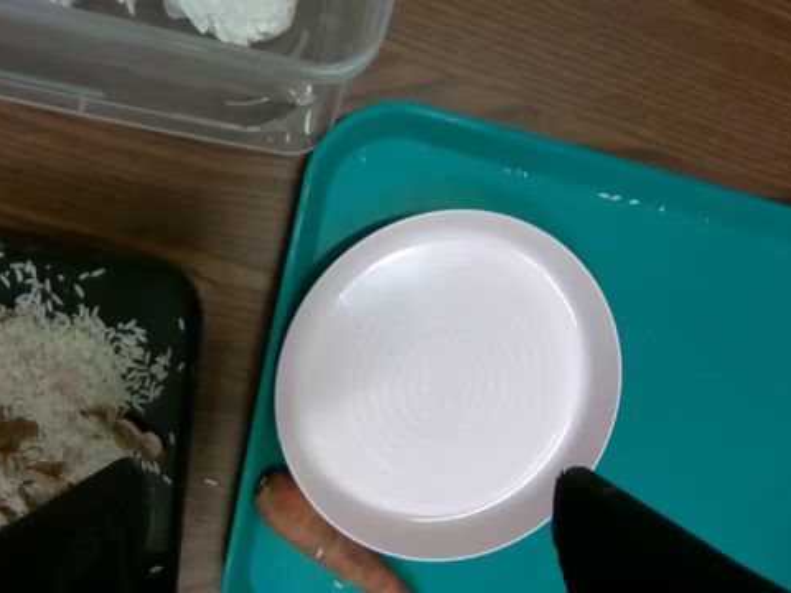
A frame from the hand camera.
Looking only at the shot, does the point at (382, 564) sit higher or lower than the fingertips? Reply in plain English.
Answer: The point at (382, 564) is lower in the shot.
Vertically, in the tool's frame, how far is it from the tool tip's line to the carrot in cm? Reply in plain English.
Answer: Nudge it 14.4 cm down.
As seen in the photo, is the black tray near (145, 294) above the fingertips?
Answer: Yes.
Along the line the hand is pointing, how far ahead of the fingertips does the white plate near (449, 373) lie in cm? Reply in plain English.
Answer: 17.4 cm in the pointing direction.
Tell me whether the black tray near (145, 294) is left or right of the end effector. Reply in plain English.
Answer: Looks like left.
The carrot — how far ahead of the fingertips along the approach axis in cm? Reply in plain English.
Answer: Around 12.0 cm to go.
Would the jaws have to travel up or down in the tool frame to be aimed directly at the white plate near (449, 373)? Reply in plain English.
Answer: Go down.
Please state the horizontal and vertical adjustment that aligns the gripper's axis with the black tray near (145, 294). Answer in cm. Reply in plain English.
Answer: Go 10.2 cm left and 4.1 cm down.
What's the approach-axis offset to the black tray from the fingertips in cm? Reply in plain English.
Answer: Estimated 16.4 cm.
